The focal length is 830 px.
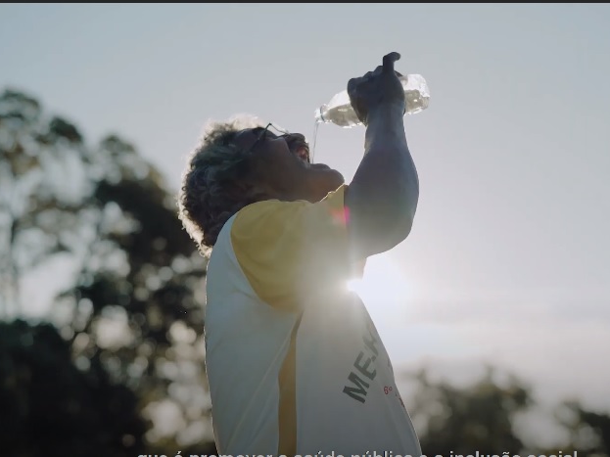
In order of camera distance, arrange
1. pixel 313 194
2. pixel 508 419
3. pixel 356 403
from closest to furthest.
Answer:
pixel 356 403 < pixel 313 194 < pixel 508 419

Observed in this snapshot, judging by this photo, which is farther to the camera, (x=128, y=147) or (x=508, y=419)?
(x=508, y=419)

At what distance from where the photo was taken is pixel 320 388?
98.1 inches

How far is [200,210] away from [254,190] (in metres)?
0.31

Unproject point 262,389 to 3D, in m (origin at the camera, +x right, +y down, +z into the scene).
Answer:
(-0.13, 0.49, 2.52)

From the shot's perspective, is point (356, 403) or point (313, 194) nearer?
point (356, 403)

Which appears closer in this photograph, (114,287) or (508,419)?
(114,287)

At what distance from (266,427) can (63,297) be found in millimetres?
22958

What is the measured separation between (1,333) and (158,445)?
5319 mm

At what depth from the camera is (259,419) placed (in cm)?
251

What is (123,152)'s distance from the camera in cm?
2559

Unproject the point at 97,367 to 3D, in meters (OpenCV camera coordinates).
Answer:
(-5.97, 4.01, 24.40)

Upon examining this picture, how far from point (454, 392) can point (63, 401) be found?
19.6 meters

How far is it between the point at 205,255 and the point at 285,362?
129 cm

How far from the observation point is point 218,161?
328cm

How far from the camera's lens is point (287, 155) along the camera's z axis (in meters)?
3.20

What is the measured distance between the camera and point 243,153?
3.24 metres

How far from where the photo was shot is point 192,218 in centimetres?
349

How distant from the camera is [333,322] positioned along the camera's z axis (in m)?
2.64

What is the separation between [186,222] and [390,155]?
130 centimetres

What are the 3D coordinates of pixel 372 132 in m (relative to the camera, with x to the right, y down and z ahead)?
(0.23, -0.32, 2.78)

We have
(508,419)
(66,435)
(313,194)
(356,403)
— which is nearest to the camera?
(356,403)

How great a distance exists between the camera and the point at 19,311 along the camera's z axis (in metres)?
23.5
